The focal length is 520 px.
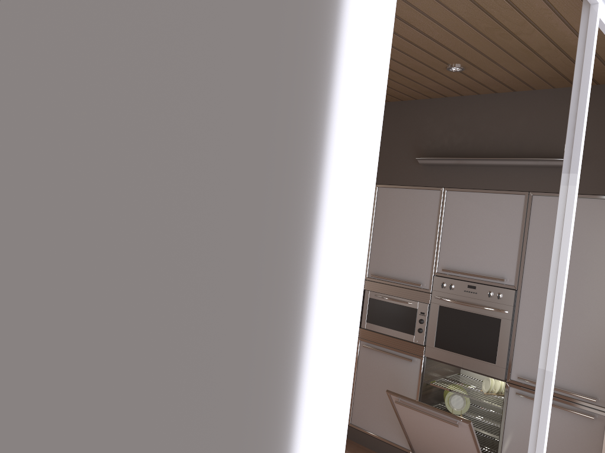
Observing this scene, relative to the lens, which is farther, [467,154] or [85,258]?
[467,154]

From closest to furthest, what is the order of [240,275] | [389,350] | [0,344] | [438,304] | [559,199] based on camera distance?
[0,344], [240,275], [559,199], [438,304], [389,350]

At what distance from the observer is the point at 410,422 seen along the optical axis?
3.52 meters

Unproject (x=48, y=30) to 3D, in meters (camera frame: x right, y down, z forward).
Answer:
(-0.22, -0.17, 0.45)

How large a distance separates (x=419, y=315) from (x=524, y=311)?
0.76 metres

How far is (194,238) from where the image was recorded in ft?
1.89

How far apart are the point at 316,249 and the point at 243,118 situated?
21 cm

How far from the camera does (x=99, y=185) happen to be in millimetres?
494

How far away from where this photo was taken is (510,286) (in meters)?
3.38

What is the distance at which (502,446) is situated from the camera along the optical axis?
132 inches

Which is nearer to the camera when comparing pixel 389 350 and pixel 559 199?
pixel 559 199

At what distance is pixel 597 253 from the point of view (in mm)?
3053

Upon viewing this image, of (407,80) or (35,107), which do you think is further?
(407,80)

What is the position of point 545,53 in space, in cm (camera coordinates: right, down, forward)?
(125, -89, 268)

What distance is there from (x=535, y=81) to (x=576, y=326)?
149 centimetres

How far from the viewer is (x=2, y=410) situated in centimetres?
45

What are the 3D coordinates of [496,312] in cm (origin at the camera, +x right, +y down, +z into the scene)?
(127, 56, 342)

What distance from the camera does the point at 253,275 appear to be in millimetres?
644

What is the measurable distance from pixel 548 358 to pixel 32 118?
1.62 metres

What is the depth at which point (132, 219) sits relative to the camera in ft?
1.71

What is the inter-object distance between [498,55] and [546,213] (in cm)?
107

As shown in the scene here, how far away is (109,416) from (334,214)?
0.39 m

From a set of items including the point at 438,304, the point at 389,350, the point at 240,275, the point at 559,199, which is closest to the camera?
the point at 240,275
